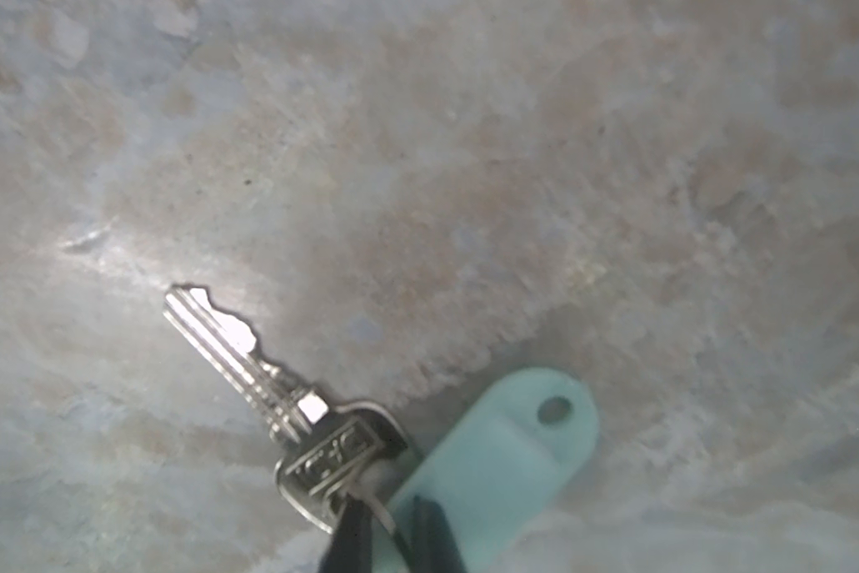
Tell me the end-effector-frame translation to the silver key near column 332, row 435. -> Move the gripper 0.013 meters left, 0.011 meters up and 0.009 meters forward.
Along the gripper's axis, how far is the pale mint oblong plastic tag near column 521, row 443 ahead of the jaws? -> 0.007 meters ahead.
Shift the hand to face the pale mint oblong plastic tag near column 521, row 443: how much over and up or down? -> You'd go 0.020 meters right and 0.012 meters up.
